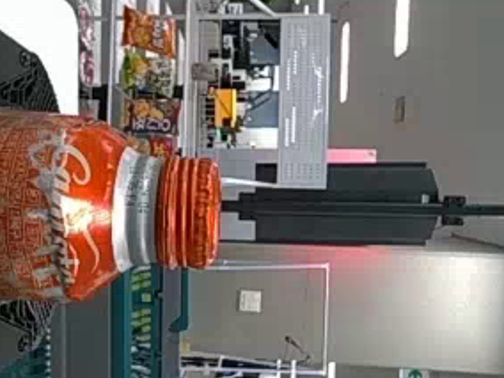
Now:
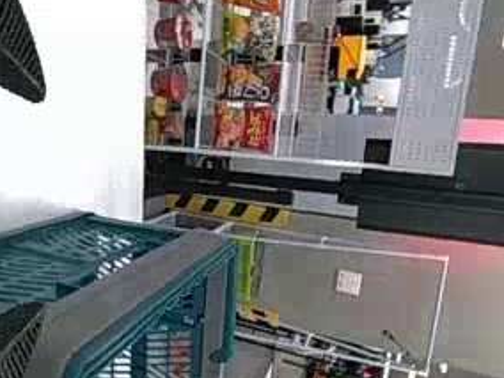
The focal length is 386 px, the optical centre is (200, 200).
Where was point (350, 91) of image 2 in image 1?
[226, 138]
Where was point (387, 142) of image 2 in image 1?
[273, 165]
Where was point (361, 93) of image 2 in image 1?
[235, 140]
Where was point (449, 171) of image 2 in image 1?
[323, 185]
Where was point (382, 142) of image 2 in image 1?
[269, 166]
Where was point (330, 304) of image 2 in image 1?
[236, 324]
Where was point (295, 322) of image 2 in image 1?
[206, 348]
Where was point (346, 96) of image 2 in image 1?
[223, 143]
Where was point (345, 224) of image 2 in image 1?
[241, 247]
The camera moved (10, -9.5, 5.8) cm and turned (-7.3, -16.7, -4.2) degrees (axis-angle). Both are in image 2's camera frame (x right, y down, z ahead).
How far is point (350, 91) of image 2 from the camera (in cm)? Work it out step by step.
In image 1: (226, 138)
Lens distortion: small
Without the rotation = (226, 138) rotated by (7.3, 16.7, 4.2) degrees = (355, 86)
Parallax in x = 355 - 350 = 5 px, too small to triangulate
Depth ≈ 775.7 cm
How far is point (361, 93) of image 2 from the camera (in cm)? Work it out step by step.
In image 1: (235, 140)
Lens distortion: small
Without the rotation = (235, 140) rotated by (7.3, 16.7, 4.2) degrees = (365, 89)
Parallax in x = 365 - 361 = 4 px, too small to triangulate
Depth ≈ 767.4 cm
